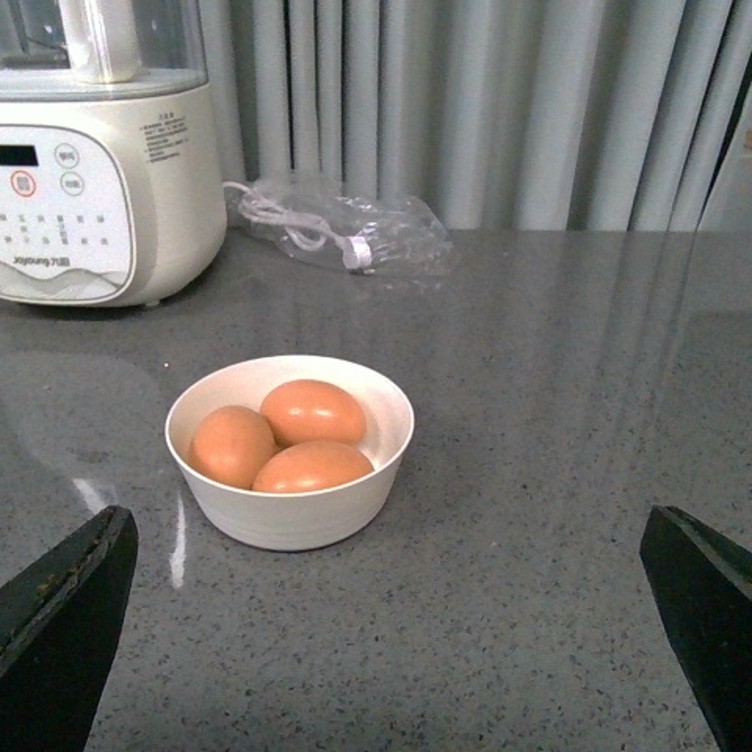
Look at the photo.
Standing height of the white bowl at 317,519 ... 5 centimetres
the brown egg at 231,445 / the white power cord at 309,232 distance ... 41 centimetres
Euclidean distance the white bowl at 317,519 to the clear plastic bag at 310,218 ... 46 centimetres
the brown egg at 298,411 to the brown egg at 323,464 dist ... 5 centimetres
